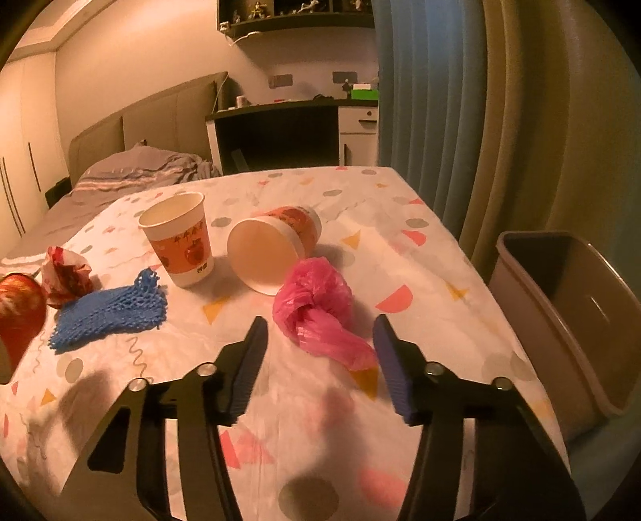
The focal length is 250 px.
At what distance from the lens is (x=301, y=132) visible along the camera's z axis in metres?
1.32

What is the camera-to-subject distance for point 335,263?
255 mm

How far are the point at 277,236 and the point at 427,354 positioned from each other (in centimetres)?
14.6

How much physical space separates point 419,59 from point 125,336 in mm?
925

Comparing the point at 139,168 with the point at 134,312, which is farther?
the point at 139,168

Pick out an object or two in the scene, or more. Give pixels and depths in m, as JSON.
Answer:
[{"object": "tipped cup", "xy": [272, 249], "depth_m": 0.200}, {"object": "beige plastic waste bin", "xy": [521, 289], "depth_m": 0.172}, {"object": "crumpled pink plastic bag", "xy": [316, 308], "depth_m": 0.153}, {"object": "upright cup", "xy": [178, 237], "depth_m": 0.195}]

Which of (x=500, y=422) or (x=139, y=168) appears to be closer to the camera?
(x=500, y=422)

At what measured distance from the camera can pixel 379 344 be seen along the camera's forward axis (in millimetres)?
106

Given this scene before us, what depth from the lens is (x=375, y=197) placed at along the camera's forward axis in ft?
1.28

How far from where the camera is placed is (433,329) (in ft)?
0.59

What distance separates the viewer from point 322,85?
149.5 centimetres

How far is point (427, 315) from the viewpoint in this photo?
191 mm

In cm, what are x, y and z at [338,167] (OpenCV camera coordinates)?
(4.4, -21.3, 53.4)

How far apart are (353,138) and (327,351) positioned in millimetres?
1300

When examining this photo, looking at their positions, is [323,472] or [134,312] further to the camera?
[134,312]

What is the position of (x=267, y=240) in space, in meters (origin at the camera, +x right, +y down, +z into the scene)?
(-0.042, -0.017, 0.198)

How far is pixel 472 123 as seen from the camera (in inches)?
14.48

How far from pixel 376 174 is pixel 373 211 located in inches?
7.27
